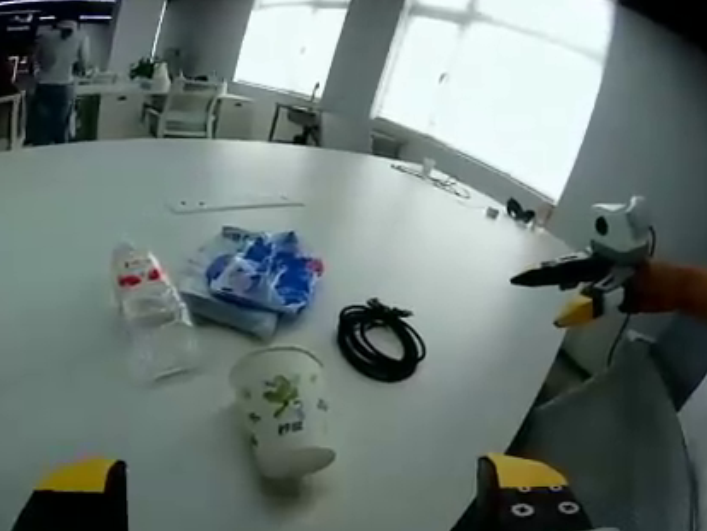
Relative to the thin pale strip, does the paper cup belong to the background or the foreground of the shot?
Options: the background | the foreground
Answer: the foreground
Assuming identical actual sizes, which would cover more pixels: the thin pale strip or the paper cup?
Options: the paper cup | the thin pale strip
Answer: the paper cup
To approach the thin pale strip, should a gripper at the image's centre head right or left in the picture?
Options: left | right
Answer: left
